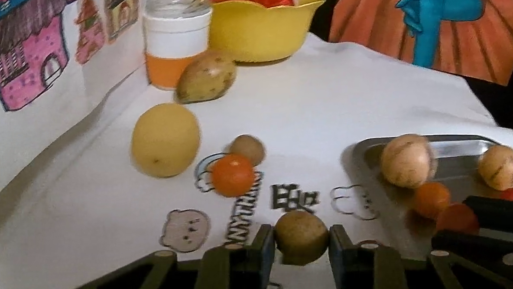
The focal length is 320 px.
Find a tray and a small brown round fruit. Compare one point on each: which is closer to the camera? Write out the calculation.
Tray: pixel (459, 149), depth: about 32.1 cm
Small brown round fruit: pixel (301, 237), depth: about 14.4 cm
Comparison: 14.4 < 32.1
Answer: small brown round fruit
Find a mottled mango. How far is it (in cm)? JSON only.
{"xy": [206, 77], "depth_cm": 32.7}
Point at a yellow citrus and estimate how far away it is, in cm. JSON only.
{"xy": [166, 146], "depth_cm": 21.8}
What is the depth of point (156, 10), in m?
0.313
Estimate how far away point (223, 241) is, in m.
0.204
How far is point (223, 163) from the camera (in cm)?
23.1
